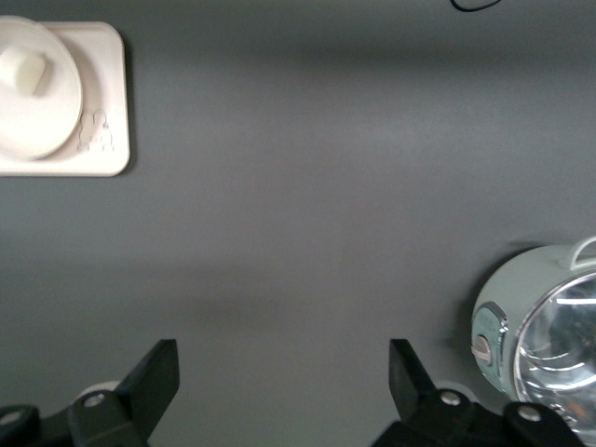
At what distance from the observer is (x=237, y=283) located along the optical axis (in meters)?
0.583

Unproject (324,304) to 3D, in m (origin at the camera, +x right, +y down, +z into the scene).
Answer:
(0.039, 0.127, 0.581)

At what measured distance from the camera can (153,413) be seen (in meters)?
0.128

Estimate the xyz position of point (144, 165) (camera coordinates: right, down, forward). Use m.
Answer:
(-0.243, -0.093, 0.560)

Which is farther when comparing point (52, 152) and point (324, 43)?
point (52, 152)

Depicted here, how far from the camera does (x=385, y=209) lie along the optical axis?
553 millimetres

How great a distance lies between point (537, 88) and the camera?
1.691 feet

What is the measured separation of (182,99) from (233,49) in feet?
0.348

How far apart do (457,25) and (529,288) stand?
37.5cm

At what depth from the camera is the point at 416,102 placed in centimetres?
52.7

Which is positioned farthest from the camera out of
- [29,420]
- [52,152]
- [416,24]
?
[52,152]

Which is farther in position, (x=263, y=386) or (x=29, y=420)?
(x=263, y=386)

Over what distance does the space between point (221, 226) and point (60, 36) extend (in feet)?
1.223

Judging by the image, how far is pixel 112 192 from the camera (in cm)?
57.0

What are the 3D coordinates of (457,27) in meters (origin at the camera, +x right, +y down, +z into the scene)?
(0.224, -0.281, 0.508)

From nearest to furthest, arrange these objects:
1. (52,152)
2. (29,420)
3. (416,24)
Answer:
(29,420), (416,24), (52,152)

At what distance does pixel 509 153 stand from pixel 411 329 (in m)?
0.309

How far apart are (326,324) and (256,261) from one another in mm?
153

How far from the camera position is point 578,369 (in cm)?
52.2

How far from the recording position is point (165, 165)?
22.00 inches

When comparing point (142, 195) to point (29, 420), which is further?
point (142, 195)

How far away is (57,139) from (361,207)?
0.485 metres

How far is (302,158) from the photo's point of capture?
1.794 ft
